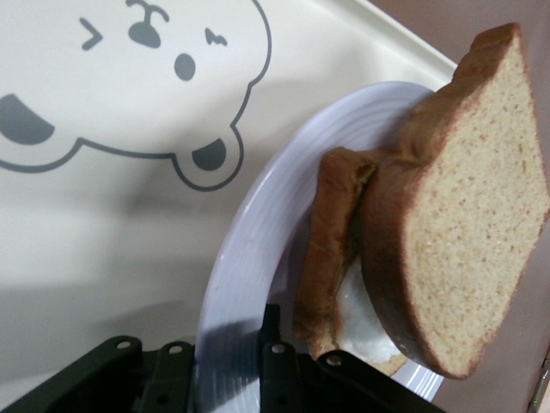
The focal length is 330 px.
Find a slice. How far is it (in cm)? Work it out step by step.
Pixel: (455, 206)
Edge pixels: (396, 343), (523, 49)
Apparent size = sqrt((523 - 396)**2 + (343 - 49)**2) = 320 px
Actual size ~ 13.6 cm
Depth = focal length * actual size / apparent size = 330 * 13.6 / 320 = 14.0 cm
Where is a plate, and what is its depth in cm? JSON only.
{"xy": [254, 271], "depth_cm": 11.7}
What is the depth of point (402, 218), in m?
0.115
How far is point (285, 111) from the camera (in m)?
0.174
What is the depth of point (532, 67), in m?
0.340
